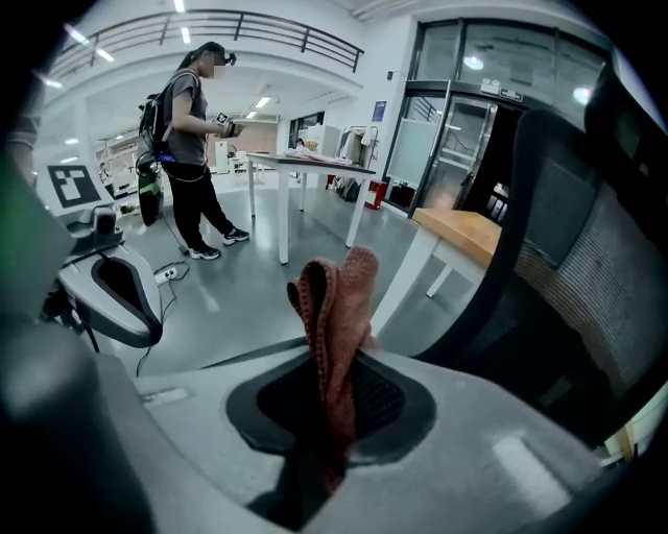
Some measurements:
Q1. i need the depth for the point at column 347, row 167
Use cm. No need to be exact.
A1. 94

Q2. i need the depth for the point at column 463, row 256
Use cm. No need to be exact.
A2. 24

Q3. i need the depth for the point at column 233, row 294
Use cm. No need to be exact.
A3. 90

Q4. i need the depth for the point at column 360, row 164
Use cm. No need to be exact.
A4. 283

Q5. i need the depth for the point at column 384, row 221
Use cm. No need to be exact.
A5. 241

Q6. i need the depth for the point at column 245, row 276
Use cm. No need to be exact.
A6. 103

